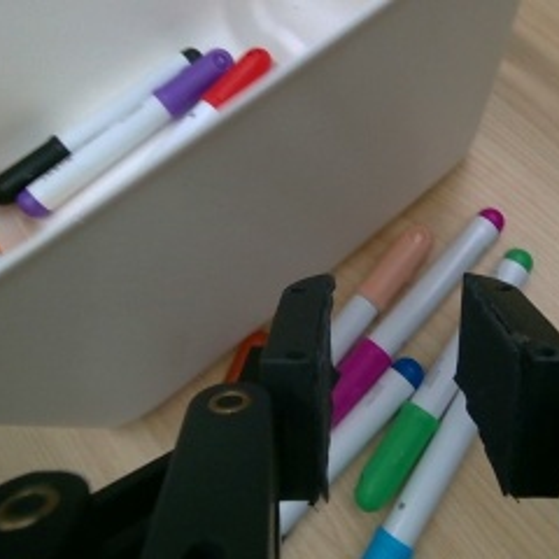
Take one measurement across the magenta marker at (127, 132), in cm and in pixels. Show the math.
Actual size ≈ 13.0 cm
Opposite edges: (24, 209), (228, 58)
Apparent size = √((228 − 24)² + (209 − 58)²) = 254 px
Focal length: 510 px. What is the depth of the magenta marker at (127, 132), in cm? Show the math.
Distance from the camera = focal length × actual size / apparent size = 510 × 13.0 / 254 = 26.1 cm
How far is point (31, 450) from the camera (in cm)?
23.0
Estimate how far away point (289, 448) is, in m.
0.075
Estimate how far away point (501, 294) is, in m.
0.091
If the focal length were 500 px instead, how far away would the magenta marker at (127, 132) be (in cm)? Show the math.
Distance from the camera = focal length × actual size / apparent size = 500 × 13.0 / 254 = 25.6 cm
